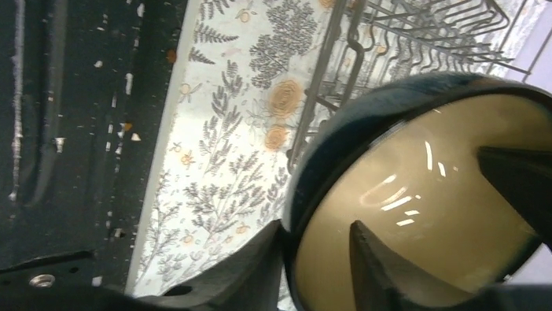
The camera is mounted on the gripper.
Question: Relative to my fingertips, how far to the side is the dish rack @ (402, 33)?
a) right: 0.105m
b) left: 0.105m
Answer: a)

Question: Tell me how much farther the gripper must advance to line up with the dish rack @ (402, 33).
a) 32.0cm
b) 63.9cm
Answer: a)

